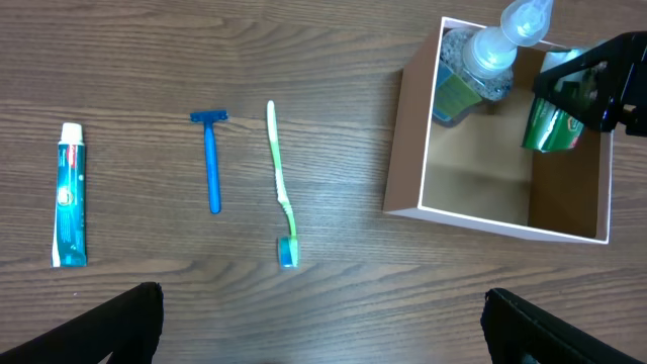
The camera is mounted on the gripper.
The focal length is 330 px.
From end to end, how long is the toothpaste tube located at (68, 246) in m? -> 0.146
What distance separates the box located at (472, 182) from the toothpaste tube located at (68, 246) in m? -> 0.451
How far is the green plastic toothbrush located at (288, 243) from the blue razor located at (207, 117) in m? -> 0.166
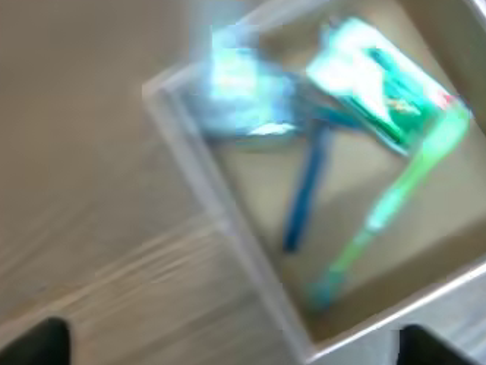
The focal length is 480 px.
From end to end, how long is the green packet in m? -> 0.098
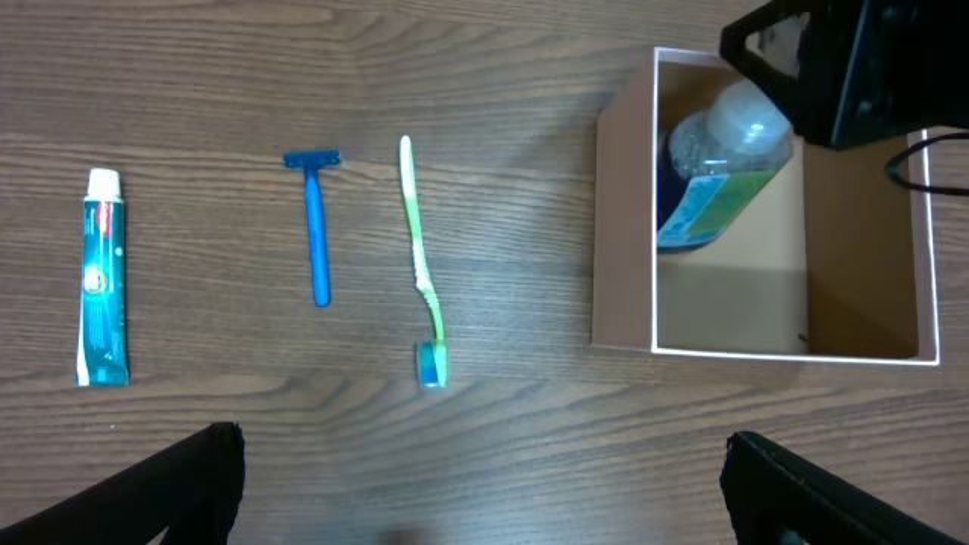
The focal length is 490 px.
From end to end, how long is the teal toothpaste tube in m? -> 0.146
